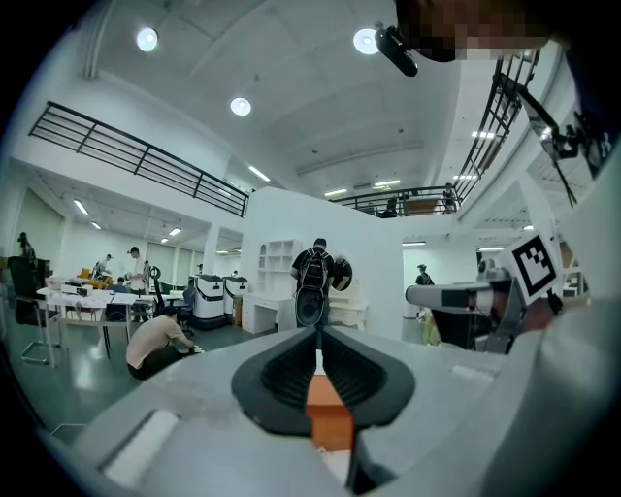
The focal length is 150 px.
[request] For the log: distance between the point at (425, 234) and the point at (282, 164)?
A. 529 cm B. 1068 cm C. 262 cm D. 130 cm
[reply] A
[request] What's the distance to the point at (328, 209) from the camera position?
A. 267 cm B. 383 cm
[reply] A
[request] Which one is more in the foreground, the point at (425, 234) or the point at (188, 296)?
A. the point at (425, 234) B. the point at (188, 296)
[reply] B
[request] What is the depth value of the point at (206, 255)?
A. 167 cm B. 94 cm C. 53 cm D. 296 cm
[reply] D
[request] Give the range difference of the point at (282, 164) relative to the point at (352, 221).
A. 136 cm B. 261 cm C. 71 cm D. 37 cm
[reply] B
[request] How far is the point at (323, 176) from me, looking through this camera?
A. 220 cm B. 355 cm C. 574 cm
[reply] C
